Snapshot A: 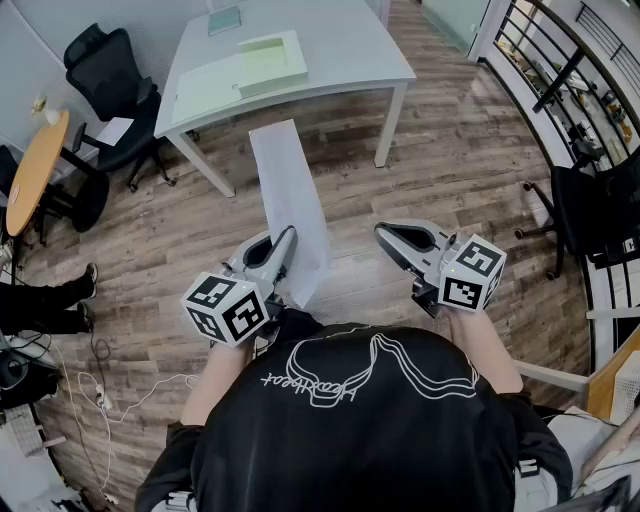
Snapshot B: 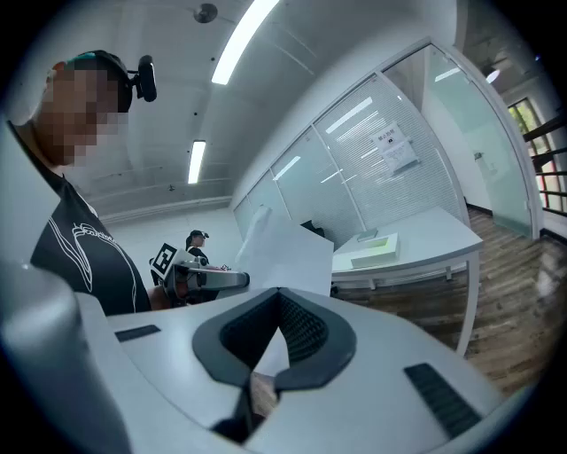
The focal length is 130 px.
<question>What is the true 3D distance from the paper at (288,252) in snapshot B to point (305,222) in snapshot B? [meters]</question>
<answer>Just about 2.02 m.</answer>
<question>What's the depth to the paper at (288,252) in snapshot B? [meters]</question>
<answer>About 0.26 m.</answer>
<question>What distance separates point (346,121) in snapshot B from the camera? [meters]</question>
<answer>Its depth is about 1.36 m.</answer>
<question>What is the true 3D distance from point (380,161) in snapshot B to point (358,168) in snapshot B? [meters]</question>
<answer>~0.27 m</answer>
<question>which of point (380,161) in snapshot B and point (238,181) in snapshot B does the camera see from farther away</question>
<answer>It would be point (238,181) in snapshot B.</answer>
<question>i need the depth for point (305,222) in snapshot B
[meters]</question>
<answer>2.24 m, roughly.</answer>
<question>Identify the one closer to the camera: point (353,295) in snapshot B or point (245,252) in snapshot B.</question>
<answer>I'd say point (245,252) in snapshot B.</answer>
